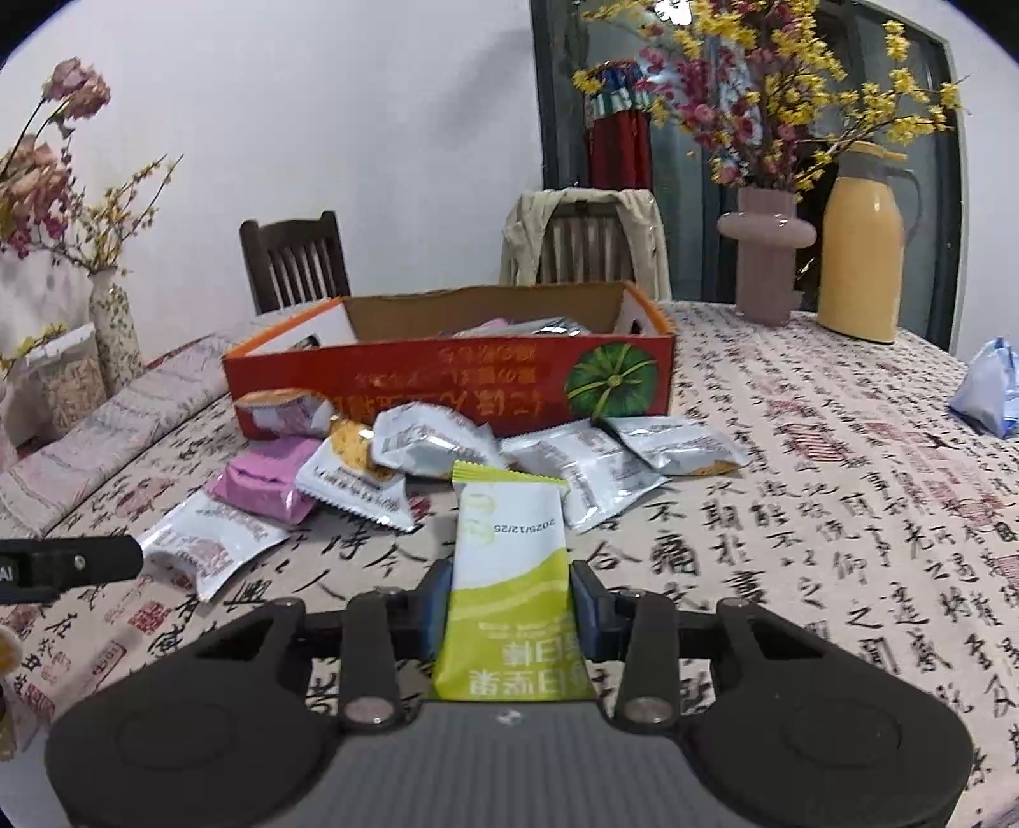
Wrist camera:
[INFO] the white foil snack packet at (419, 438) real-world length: 7.3 centimetres
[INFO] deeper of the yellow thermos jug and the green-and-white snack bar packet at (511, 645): The yellow thermos jug
